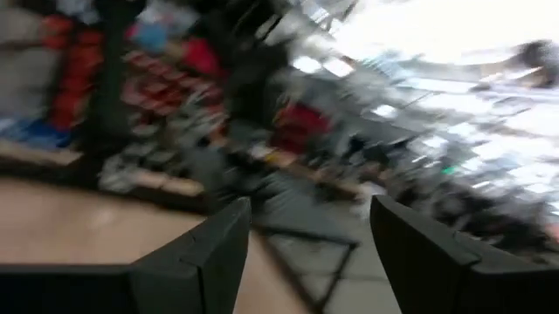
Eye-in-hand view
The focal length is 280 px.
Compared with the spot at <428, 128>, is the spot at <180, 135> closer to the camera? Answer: Yes
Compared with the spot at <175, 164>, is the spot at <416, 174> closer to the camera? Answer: No
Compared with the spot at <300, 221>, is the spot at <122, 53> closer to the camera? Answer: No
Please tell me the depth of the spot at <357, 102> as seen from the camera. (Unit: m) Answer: 4.56 metres
